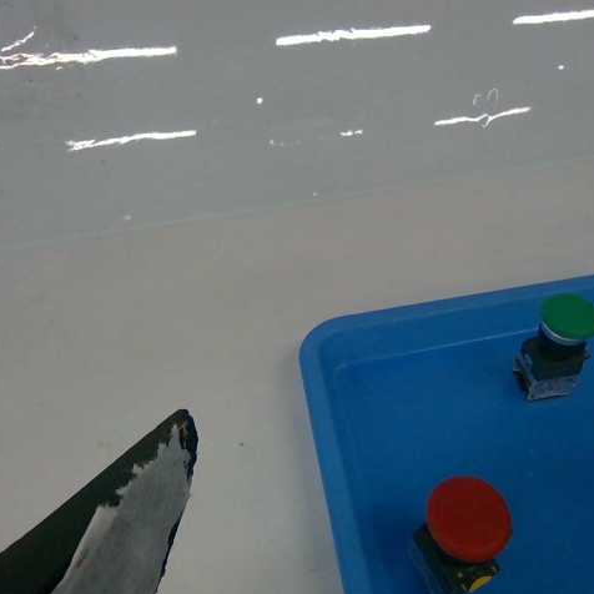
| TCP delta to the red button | 3.8 cm right, then 12.1 cm down, then 7.5 cm forward |
